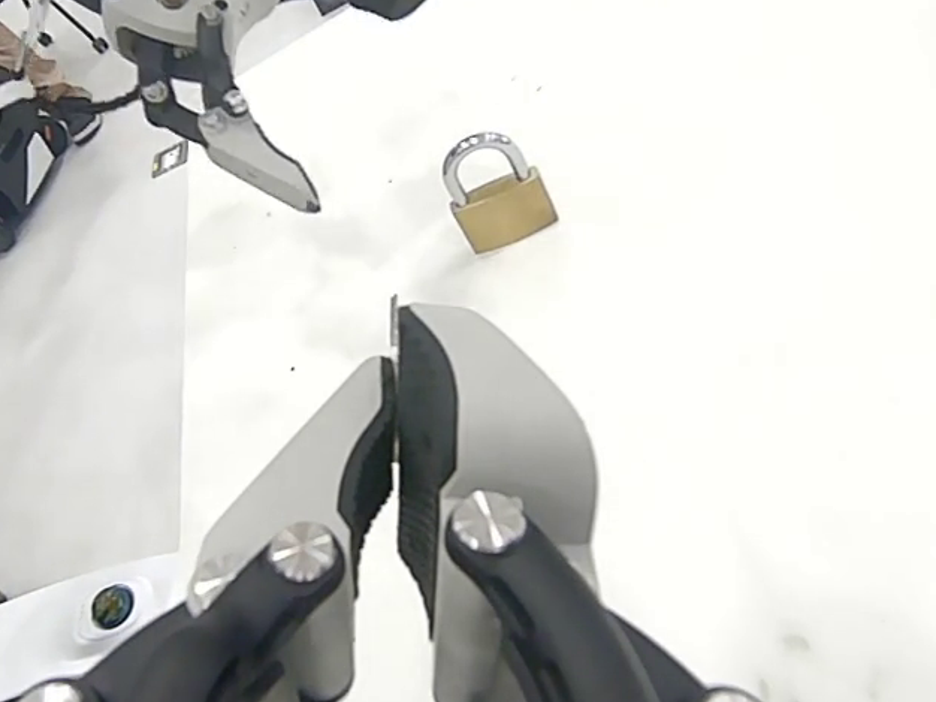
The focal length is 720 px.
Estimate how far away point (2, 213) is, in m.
1.88
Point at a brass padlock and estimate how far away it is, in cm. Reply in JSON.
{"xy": [512, 207], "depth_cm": 33.8}
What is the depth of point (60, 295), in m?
1.72
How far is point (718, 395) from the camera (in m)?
0.26
